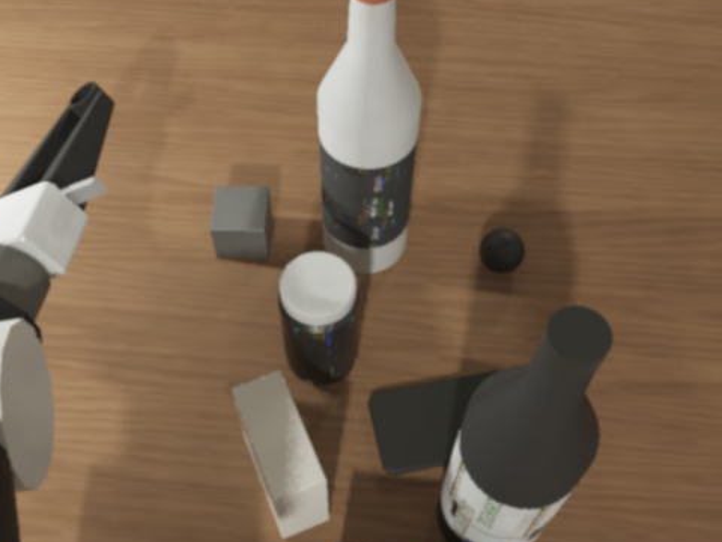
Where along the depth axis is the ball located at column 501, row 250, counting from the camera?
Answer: about 73.4 cm
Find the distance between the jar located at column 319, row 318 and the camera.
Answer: about 60.5 cm
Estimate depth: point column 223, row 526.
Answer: about 64.3 cm
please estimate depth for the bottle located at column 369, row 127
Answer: about 60.0 cm
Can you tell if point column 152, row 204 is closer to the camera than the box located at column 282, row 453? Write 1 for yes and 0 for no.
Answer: 0
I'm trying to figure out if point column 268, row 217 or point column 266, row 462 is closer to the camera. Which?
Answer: point column 266, row 462
